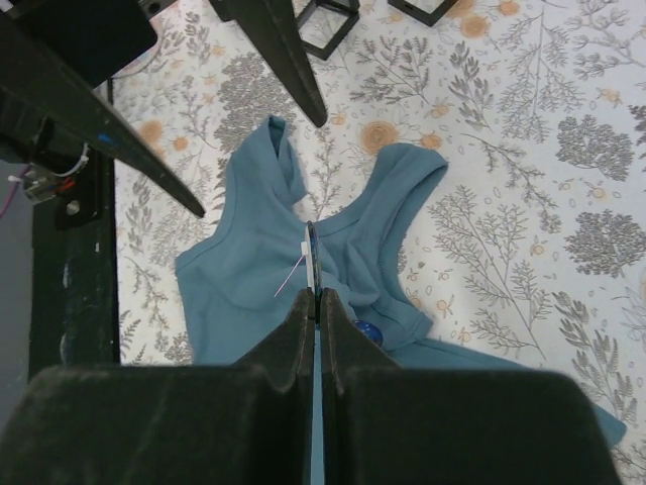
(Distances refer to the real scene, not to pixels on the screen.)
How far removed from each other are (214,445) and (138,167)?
5.62 inches

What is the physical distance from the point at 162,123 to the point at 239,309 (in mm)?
279

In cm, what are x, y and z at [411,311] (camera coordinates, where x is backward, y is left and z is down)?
(-34.0, -7.5, 5.5)

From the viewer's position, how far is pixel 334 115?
44.2 cm

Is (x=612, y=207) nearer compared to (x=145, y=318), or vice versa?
(x=612, y=207)

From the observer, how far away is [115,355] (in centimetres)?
44.0

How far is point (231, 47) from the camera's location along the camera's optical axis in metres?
0.516

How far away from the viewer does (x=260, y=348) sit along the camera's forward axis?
0.090 m

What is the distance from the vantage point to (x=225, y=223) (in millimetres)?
439

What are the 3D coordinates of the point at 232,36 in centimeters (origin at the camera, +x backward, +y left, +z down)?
(-52.1, 12.0, -27.8)

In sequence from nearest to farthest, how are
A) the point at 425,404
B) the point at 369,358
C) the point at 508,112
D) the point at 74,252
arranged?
the point at 425,404 → the point at 369,358 → the point at 508,112 → the point at 74,252

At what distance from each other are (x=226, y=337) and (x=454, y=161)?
0.945 ft

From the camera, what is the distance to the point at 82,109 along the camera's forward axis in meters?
0.133

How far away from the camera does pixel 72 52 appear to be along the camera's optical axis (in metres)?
0.155

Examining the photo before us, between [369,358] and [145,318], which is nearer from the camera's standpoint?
[369,358]

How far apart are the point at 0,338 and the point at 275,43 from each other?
54.8cm

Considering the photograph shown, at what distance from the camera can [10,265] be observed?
0.525 metres

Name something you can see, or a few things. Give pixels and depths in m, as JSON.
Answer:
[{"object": "brooch", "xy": [314, 258], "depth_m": 0.149}]
